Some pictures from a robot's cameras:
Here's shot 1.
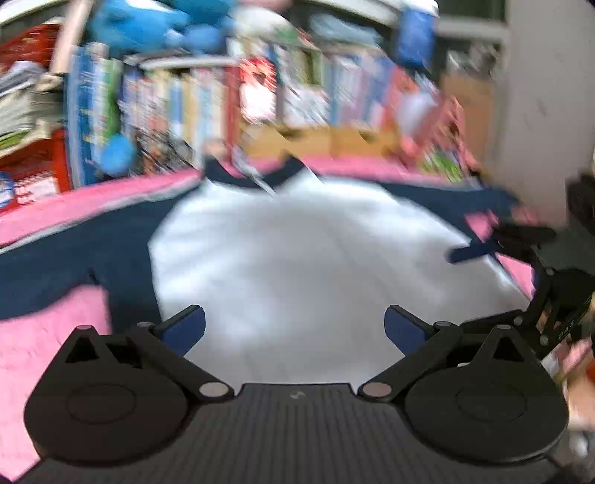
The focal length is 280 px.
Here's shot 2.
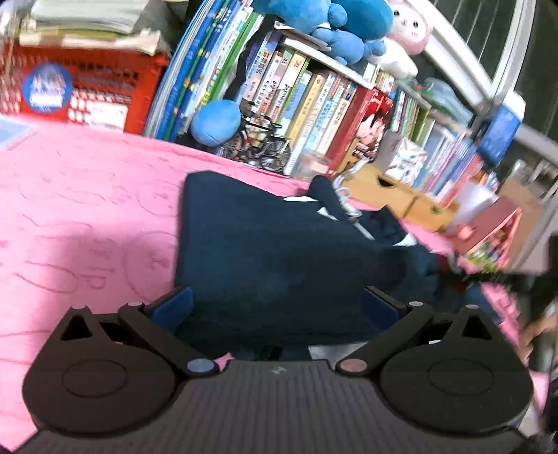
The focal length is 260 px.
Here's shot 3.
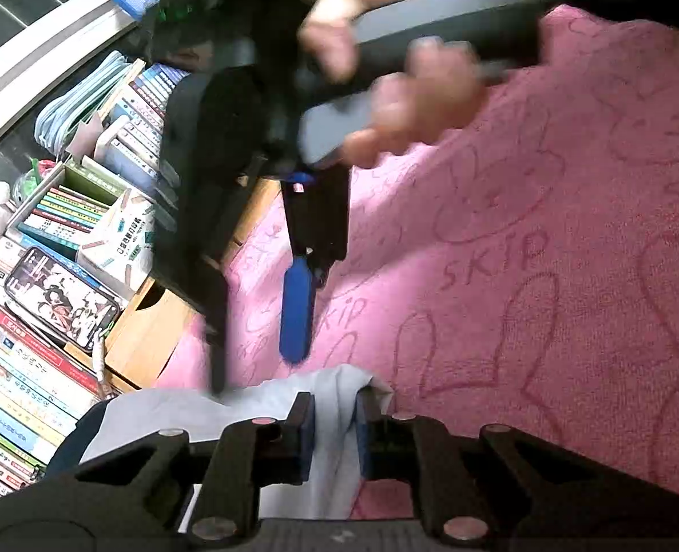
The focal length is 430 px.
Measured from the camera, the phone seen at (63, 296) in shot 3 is 46.3 centimetres away.
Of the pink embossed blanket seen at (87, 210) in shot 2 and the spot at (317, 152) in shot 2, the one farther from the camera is the spot at (317, 152) in shot 2.
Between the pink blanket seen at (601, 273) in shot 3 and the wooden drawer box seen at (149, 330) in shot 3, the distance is 48.5 centimetres.
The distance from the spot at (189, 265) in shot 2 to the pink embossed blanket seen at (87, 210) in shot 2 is 10.8 centimetres.
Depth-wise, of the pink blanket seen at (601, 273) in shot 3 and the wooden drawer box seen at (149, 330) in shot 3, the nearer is the pink blanket.
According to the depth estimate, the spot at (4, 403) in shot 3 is 38.8 centimetres from the camera.
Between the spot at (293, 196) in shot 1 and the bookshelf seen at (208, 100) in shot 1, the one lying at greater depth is the bookshelf seen at (208, 100) in shot 1.
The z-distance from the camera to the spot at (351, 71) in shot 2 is 40.8 centimetres.
